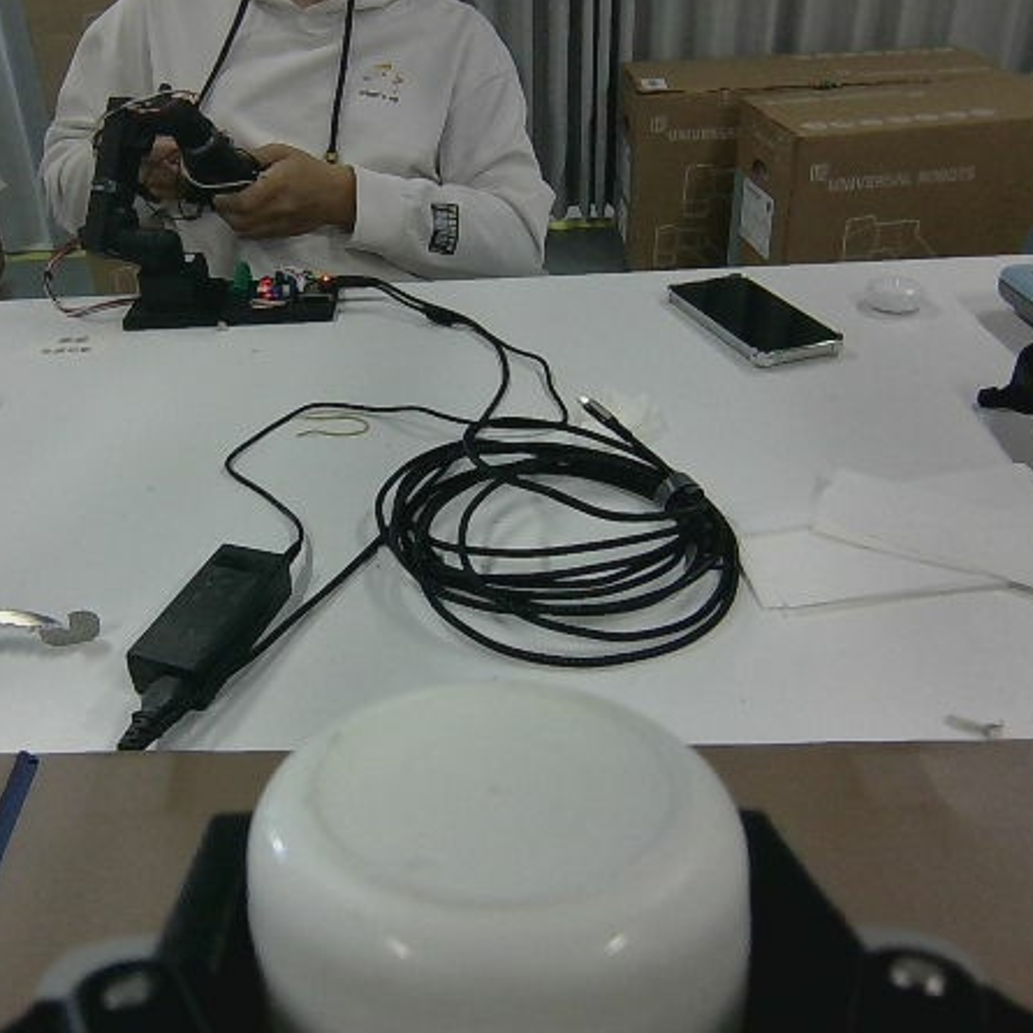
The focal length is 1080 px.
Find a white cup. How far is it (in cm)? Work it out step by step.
Location: (485, 858)
Edges: (248, 856), (744, 856)
Size in the image = 744 - 248 = 496 px
Actual size: about 5.6 cm
Distance = focal length * actual size / size in the image = 1080 * 5.6 / 496 = 12.2 cm
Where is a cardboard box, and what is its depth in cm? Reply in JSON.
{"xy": [682, 105], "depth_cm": 268.2}
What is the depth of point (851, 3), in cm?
293.6
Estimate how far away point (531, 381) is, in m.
0.862
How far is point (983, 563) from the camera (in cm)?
62.4
